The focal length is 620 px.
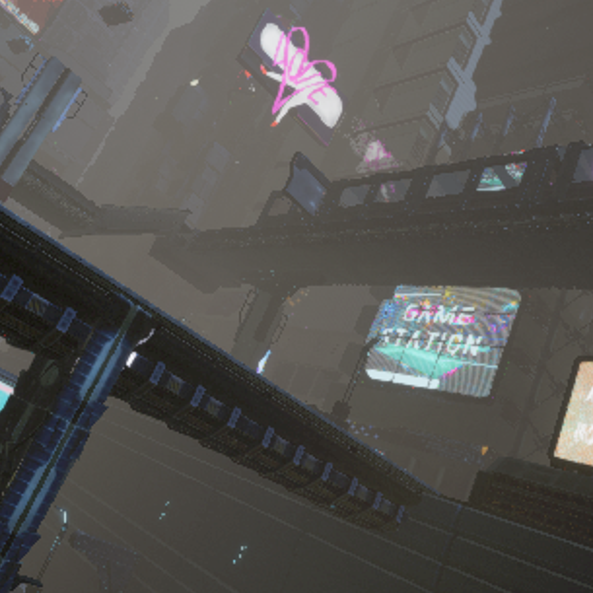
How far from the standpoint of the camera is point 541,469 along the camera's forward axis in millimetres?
20531

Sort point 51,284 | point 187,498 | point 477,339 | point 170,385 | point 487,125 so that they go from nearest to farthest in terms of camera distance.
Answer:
point 51,284 < point 170,385 < point 187,498 < point 477,339 < point 487,125

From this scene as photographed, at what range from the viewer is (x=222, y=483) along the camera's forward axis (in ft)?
92.6

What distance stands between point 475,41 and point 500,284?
141ft

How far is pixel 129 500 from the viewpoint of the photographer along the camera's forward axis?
3243 cm

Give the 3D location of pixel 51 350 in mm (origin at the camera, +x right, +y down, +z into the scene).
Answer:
(-5579, 1225, 13669)

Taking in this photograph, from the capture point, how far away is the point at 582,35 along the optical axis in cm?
4443

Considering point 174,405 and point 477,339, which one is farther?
point 477,339

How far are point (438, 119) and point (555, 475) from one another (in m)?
46.6

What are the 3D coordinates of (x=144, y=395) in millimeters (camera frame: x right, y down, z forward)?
(-3750, 2410, 14923)

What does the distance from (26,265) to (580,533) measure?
16.6 metres

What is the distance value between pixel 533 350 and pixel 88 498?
2656 cm

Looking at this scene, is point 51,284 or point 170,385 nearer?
point 51,284

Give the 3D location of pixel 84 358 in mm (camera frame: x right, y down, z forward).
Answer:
(-4773, 1383, 13553)

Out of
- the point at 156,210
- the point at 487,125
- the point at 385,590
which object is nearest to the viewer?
the point at 385,590

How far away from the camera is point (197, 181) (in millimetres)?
78471

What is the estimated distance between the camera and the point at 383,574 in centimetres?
2100

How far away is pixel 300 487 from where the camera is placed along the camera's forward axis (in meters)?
18.8

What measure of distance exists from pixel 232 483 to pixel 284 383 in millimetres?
24886

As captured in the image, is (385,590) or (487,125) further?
(487,125)

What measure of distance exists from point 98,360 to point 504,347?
26.6 metres

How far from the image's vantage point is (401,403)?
37.9 meters

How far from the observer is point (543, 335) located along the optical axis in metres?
36.9
